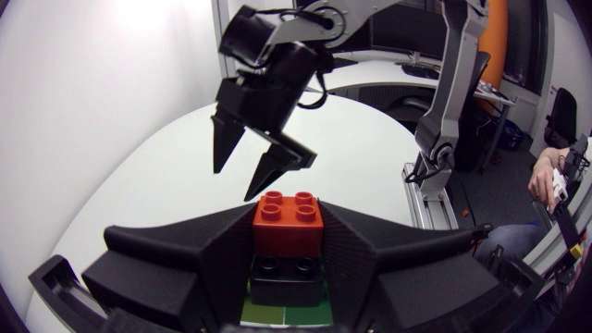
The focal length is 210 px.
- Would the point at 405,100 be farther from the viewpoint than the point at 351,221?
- yes
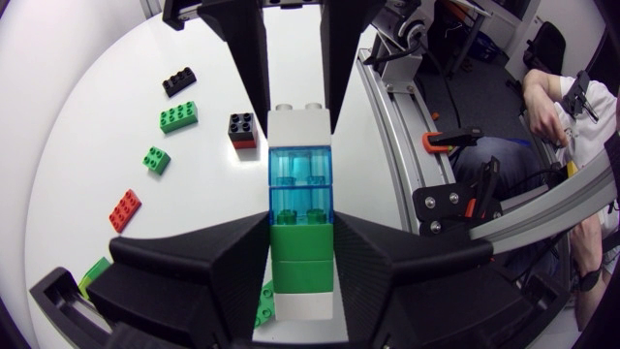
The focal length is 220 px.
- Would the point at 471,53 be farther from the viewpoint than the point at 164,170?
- yes
